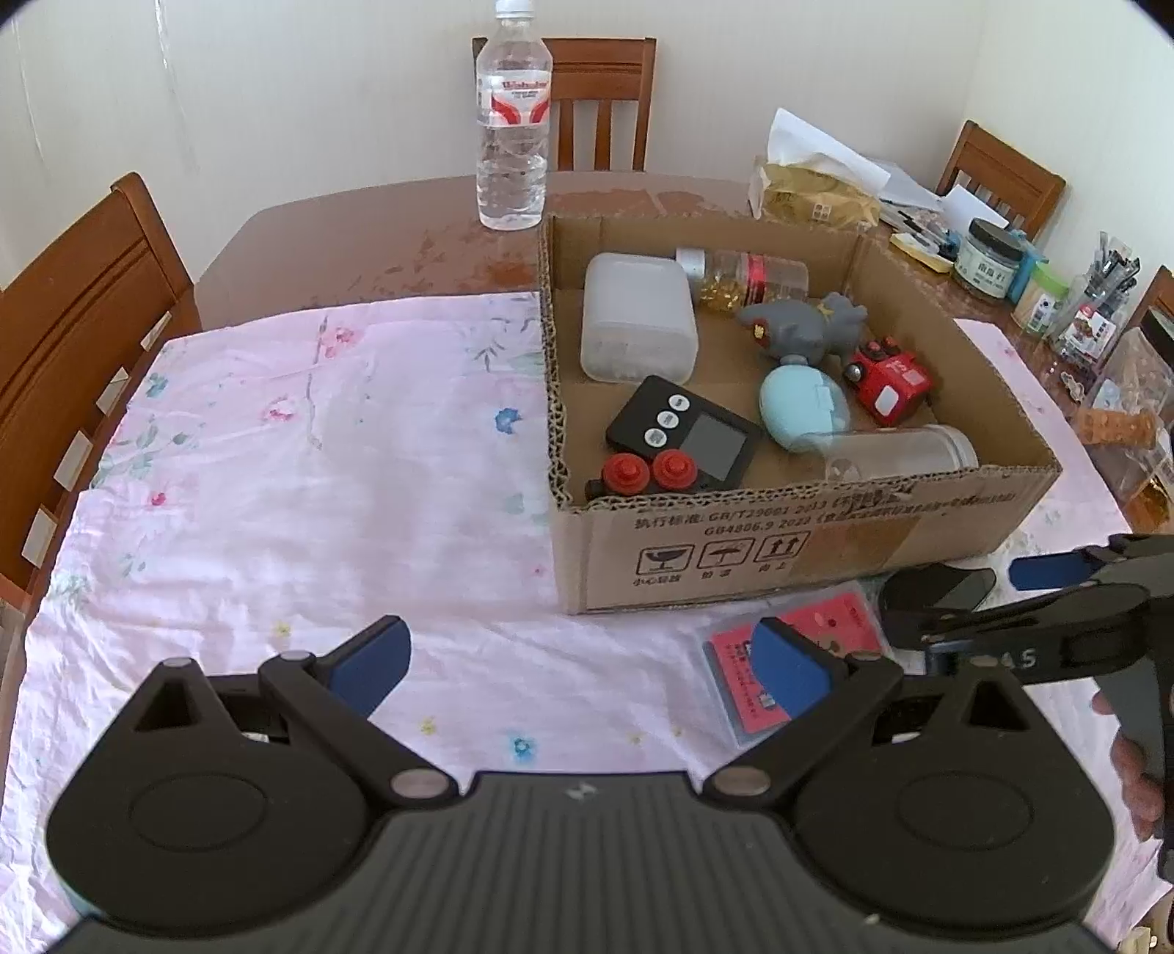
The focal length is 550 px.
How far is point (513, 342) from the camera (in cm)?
34.4
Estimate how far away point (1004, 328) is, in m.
0.43
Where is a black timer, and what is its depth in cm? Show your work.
Pixel: (662, 415)
Edge pixels: (624, 406), (748, 464)
Size in pixels = √((748 − 624)² + (464 − 406)²) = 137 px
Physical size ≈ 6.8 cm
Distance from the camera = focal length × physical size ÷ size in pixels = 550 × 6.8 ÷ 137 = 27.3 cm
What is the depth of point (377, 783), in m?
0.06
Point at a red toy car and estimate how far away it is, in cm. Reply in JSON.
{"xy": [886, 379], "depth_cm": 26.9}
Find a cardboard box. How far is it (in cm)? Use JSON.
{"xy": [792, 528], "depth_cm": 19.2}
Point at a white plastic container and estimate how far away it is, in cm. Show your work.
Pixel: (637, 306)
Edge pixels: (583, 316), (695, 322)
Size in pixels = √((695 − 583)² + (322 − 316)²) = 112 px
Physical size ≈ 5.9 cm
Distance from the camera = focal length × physical size ÷ size in pixels = 550 × 5.9 ÷ 112 = 29.0 cm
